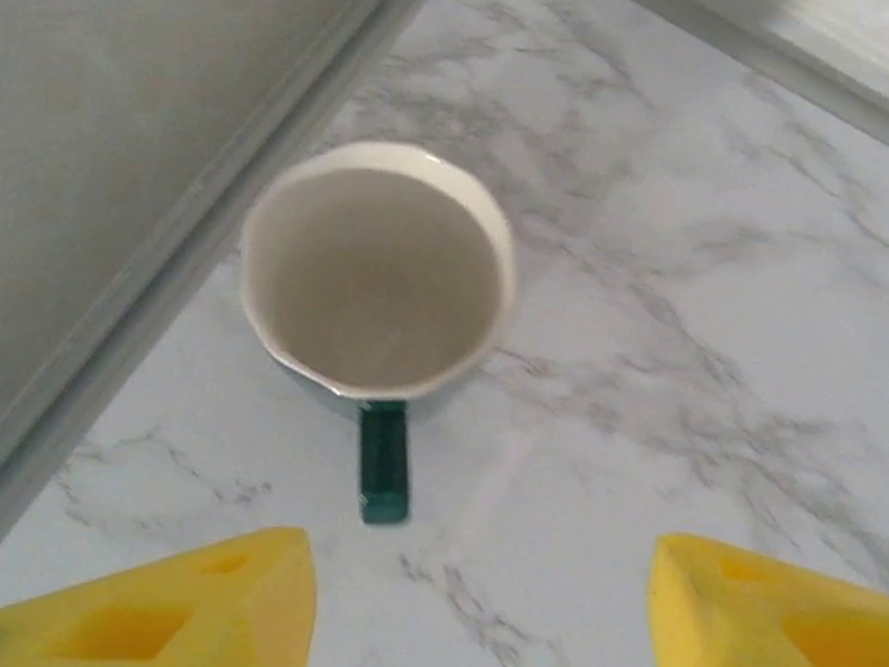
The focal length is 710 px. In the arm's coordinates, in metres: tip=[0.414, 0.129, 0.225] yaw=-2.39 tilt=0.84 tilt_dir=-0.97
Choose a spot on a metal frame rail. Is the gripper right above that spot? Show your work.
Metal frame rail: pixel (163, 264)
Where the gripper would land: (404, 573)
Error right in the picture ≈ -0.116 m
Error up in the picture ≈ 0.133 m
Picture right, in the arm's axes = (cos(yaw), sin(yaw)) = (cos(-2.39), sin(-2.39)) = (-0.731, -0.683)
Picture up, in the arm's axes = (-sin(yaw), cos(yaw)) = (0.683, -0.731)
Move = error right × picture right + error up × picture up = -0.116 × (-0.731, -0.683) + 0.133 × (0.683, -0.731) = (0.176, -0.018) m
Goal = tip + move = (0.414, 0.129) + (0.176, -0.018) = (0.590, 0.111) m
Distance to move = √(0.176² + (-0.018)²) = 0.177 m
Lined up (within 0.02 m)? 0.177 ≥ 0.02, so no
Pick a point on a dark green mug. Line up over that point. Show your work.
Dark green mug: pixel (377, 271)
Where the gripper would land: (404, 573)
Error right in the picture ≈ -0.017 m
Error up in the picture ≈ 0.091 m
Picture right, in the arm's axes = (cos(yaw), sin(yaw)) = (cos(-2.39), sin(-2.39)) = (-0.731, -0.683)
Picture up, in the arm's axes = (-sin(yaw), cos(yaw)) = (0.683, -0.731)
Move = error right × picture right + error up × picture up = -0.017 × (-0.731, -0.683) + 0.091 × (0.683, -0.731) = (0.075, -0.055) m
Goal = tip + move = (0.414, 0.129) + (0.075, -0.055) = (0.489, 0.074) m
Distance to move = √(0.075² + (-0.055)²) = 0.093 m
Lined up already (within 0.02 m)? 0.093 ≥ 0.02, so no
